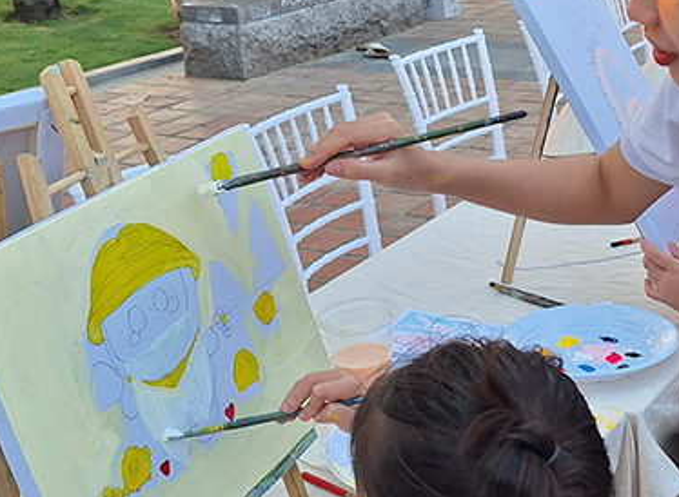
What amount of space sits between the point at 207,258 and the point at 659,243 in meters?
0.87

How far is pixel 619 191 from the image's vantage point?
1482 mm

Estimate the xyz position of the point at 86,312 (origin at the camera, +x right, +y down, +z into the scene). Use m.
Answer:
(-0.29, 0.08, 1.37)

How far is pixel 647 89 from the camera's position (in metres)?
2.67

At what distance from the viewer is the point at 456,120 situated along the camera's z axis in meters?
5.63

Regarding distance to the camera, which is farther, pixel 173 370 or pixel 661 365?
pixel 661 365

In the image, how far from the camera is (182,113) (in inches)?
257

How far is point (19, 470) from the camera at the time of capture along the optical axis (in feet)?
4.12

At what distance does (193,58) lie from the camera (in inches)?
291

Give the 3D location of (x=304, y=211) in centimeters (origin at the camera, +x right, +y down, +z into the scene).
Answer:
(-14, -16, 480)

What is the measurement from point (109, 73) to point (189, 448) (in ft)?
20.7

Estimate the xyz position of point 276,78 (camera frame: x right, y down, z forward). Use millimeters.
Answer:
(-385, -1067, 7210)

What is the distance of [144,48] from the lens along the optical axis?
27.2 ft

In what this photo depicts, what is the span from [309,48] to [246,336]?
20.3 ft

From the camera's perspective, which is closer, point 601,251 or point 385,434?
point 385,434

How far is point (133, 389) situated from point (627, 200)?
2.22 feet

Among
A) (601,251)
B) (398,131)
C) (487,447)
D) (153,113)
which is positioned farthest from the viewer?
(153,113)

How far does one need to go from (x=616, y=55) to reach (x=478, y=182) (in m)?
1.09

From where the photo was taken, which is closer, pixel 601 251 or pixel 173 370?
pixel 173 370

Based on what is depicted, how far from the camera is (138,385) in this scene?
142 centimetres

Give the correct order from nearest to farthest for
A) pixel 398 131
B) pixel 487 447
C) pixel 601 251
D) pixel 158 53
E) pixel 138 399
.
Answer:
1. pixel 487 447
2. pixel 138 399
3. pixel 398 131
4. pixel 601 251
5. pixel 158 53

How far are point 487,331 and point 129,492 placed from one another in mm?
863

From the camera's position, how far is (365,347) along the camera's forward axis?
5.91ft
